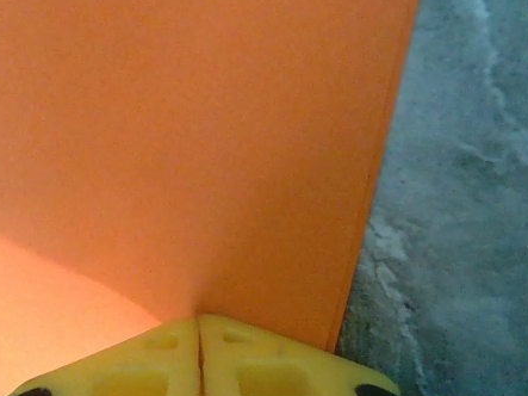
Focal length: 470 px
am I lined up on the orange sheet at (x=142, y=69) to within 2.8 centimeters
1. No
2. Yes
1
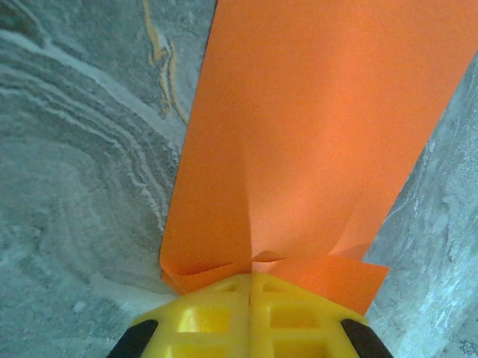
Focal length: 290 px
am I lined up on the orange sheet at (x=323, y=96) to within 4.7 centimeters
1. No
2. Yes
1
